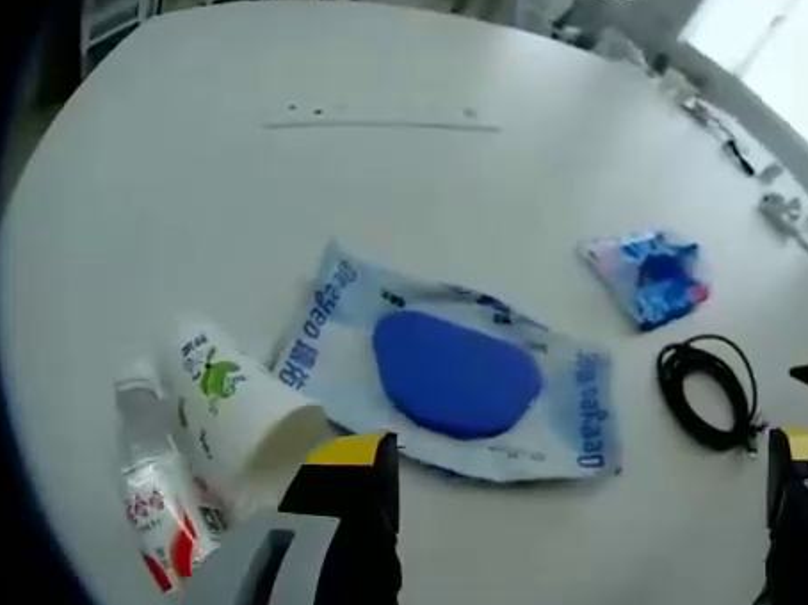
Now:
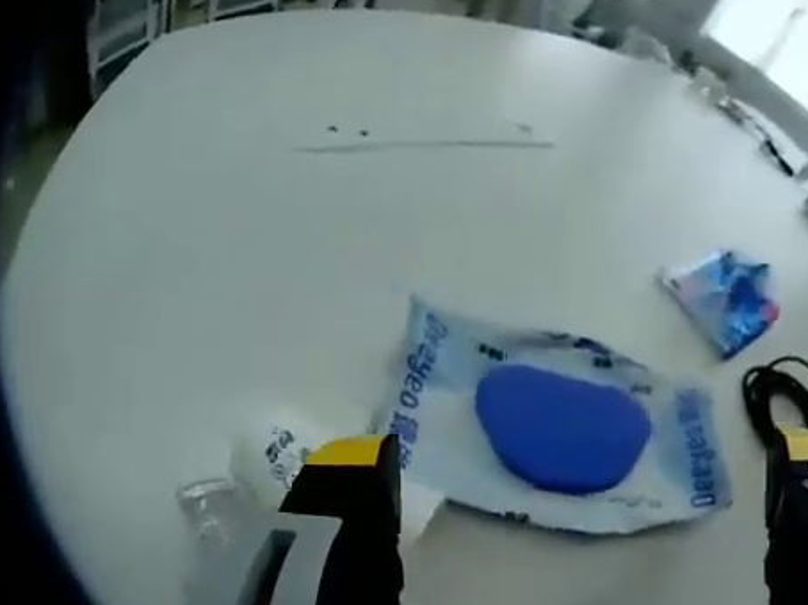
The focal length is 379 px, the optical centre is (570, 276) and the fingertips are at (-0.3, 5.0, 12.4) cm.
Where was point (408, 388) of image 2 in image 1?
[313, 320]
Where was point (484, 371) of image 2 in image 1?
[384, 314]
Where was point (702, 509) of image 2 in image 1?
[589, 470]
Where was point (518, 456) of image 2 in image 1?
[405, 394]
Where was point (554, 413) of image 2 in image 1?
[445, 358]
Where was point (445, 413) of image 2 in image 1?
[344, 347]
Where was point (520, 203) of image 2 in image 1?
[452, 177]
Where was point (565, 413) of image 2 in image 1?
[455, 359]
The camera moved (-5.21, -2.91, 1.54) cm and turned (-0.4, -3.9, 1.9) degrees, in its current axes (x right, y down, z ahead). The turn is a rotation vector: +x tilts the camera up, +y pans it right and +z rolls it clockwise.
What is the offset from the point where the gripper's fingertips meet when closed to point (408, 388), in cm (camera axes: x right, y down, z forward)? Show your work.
In image 1: (313, 320)
Lens distortion: noticeable, but triangulation still works here
Corrected for the turn = (313, 320) rotated by (0.4, 3.9, -1.9) degrees = (351, 323)
Parallax in y = 323 - 388 = -65 px
Pixels from centre = 323 - 276 = 47 px
Depth = (focal length * move down - pixels from centre * move ahead) / parallax = (379 * (-2.91) - 47 * 1.54) / (-65) = (-1102.89 - 72.38) / (-65) = -1175.27 / (-65) = 18.1 cm
Right of the camera: about -8.5 cm
Down from the camera: about 5.9 cm
Offset = (right, down, depth) - fingertips = (-8.5, 5.9, 18.1) - (-0.3, 5.0, 12.4) = (-8.2, 0.9, 5.7) cm
Between the fingers? no
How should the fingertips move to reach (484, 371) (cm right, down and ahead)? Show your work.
In image 1: (384, 314)
Lens distortion: too large to triangulate
Depth: about 21.4 cm
Right of the camera: about -5.1 cm
Down from the camera: about 5.6 cm
Offset = (right, down, depth) - fingertips = (-5.1, 5.6, 21.4) - (-0.3, 5.0, 12.4) = (-4.8, 0.6, 9.0) cm
Between the fingers? no
